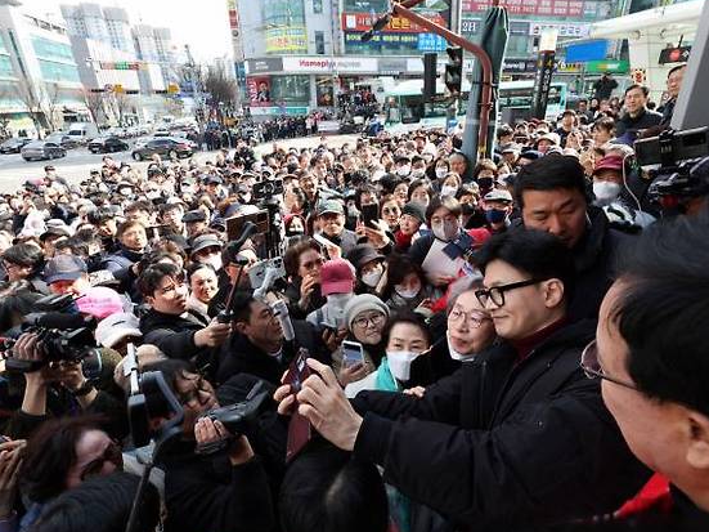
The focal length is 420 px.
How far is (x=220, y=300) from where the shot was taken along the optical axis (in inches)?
138

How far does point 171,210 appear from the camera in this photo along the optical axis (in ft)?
22.0

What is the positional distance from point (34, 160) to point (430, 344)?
3450 cm

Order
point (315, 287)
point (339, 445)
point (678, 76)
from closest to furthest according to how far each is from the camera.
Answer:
point (339, 445)
point (315, 287)
point (678, 76)

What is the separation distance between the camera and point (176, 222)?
6.64 m

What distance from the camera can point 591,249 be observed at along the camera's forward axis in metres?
2.01

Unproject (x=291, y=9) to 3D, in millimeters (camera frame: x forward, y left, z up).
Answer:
(41567, 6205, 25185)

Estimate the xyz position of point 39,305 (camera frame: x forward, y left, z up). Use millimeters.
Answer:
(2295, 1714, -218)

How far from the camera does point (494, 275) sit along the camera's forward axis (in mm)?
1589

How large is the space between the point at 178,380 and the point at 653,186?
2.94 meters

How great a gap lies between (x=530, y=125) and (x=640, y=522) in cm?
1665

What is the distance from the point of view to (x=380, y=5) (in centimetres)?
4287

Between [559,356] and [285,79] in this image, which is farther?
[285,79]

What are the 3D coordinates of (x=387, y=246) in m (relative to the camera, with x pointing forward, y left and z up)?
(4.78, -0.38, 0.22)

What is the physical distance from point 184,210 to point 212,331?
5874 mm

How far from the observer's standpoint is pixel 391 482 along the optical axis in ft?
3.69

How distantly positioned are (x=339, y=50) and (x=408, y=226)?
43.7 m

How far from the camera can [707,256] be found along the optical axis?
720 mm

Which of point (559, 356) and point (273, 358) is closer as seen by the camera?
point (559, 356)

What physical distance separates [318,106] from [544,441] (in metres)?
45.5

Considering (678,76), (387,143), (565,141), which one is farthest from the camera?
(387,143)

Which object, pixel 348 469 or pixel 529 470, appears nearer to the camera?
pixel 529 470

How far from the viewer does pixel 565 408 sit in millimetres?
1049
